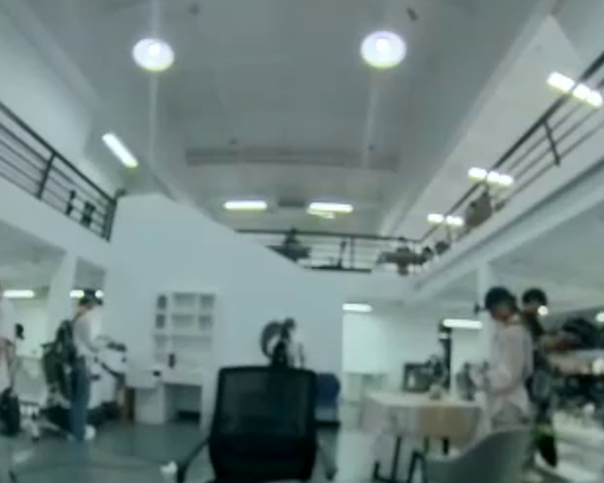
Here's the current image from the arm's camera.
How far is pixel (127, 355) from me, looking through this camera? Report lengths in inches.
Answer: 143.3 in
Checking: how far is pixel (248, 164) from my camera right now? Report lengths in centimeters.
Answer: 772.1 cm
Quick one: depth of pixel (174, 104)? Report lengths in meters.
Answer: 5.866 m
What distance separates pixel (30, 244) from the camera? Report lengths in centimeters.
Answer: 322.7 cm
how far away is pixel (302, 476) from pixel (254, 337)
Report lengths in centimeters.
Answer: 308.0 cm
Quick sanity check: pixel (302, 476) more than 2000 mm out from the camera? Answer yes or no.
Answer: no
